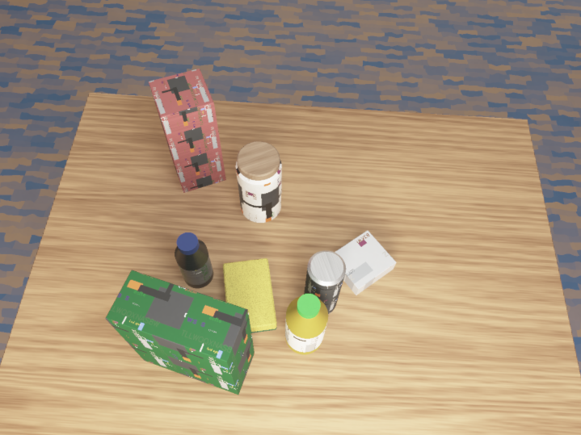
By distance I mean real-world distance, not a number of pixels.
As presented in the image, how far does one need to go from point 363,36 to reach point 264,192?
1777 mm

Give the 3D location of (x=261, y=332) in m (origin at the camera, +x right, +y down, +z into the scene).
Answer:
(-0.045, 0.177, 0.787)

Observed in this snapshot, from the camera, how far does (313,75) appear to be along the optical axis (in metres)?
2.219

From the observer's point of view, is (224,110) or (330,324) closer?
(330,324)

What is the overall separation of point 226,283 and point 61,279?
0.881ft

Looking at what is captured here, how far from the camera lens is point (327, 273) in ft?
2.271

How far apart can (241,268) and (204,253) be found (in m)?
0.079

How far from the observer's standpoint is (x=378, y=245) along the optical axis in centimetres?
83.2

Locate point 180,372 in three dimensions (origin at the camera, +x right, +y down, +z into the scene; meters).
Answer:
(-0.159, 0.225, 0.740)

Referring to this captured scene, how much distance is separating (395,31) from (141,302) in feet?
6.937

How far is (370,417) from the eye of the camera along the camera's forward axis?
729 millimetres

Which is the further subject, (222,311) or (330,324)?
(330,324)

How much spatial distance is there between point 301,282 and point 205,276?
154 millimetres

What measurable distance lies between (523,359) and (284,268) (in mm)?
392

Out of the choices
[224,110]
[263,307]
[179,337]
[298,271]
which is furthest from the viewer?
[224,110]

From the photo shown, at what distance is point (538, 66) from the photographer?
227.6 cm

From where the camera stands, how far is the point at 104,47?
2273 millimetres

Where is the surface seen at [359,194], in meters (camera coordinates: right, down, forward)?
(0.122, -0.042, 0.914)

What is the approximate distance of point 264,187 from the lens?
780 mm

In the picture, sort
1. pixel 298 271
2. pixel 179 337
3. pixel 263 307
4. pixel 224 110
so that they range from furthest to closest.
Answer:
pixel 224 110 → pixel 298 271 → pixel 263 307 → pixel 179 337

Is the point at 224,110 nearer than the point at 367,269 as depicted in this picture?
No

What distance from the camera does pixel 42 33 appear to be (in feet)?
7.565

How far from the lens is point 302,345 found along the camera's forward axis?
2.380ft
